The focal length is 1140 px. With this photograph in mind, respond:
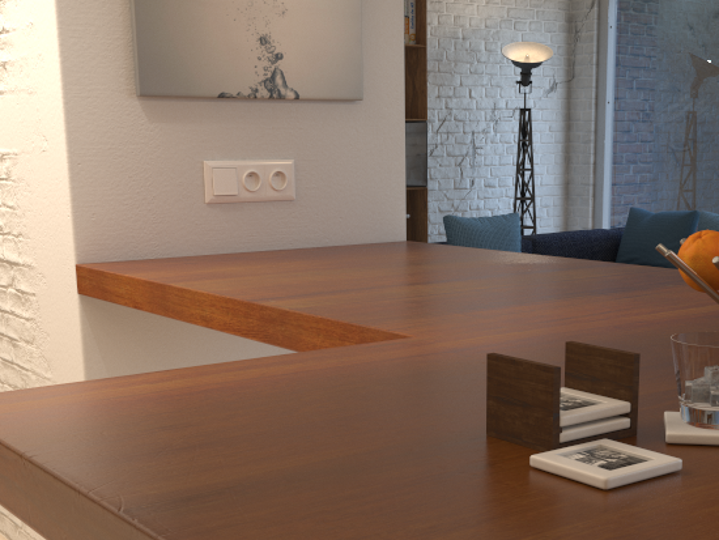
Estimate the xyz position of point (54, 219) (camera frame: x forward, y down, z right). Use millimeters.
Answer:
(2912, -119, -754)

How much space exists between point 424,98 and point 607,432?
19.9ft

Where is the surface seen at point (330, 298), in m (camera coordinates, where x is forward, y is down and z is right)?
(2.13, 0.06, -0.05)

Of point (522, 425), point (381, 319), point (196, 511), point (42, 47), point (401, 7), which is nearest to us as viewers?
point (196, 511)

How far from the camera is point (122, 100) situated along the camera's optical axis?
9.41 feet

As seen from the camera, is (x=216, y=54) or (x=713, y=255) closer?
(x=713, y=255)

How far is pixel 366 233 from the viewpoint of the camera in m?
3.30

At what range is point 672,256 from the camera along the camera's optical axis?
128 cm

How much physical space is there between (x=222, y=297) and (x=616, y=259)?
5.27m

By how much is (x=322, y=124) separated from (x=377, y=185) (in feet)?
0.80

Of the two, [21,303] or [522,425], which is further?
[21,303]

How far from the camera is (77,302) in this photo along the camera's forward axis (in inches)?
112

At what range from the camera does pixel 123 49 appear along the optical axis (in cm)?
286

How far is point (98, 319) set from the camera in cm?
287

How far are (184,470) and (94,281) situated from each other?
1791 mm

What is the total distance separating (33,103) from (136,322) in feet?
1.94

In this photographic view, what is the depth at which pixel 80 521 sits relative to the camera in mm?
962

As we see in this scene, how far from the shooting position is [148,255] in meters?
2.93

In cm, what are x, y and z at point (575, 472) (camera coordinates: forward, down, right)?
(94, 17, 18)

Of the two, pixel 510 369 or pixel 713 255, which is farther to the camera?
pixel 713 255

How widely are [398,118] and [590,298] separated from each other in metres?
1.37

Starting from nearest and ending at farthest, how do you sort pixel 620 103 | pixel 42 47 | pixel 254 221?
pixel 42 47
pixel 254 221
pixel 620 103

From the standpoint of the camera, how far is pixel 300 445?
1.09 meters
